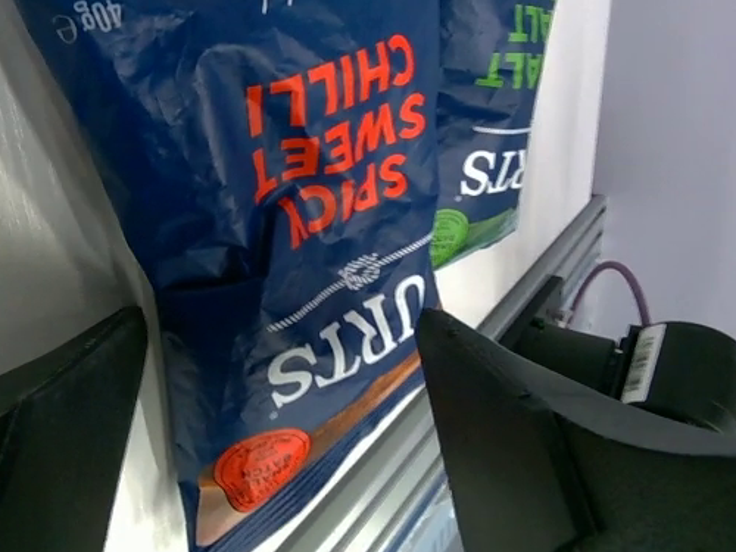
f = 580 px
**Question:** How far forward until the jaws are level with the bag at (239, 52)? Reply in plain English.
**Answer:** I'd say 2.5 centimeters.

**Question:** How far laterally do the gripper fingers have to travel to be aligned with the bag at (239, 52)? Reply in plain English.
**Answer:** Roughly 0.9 centimeters to the left.

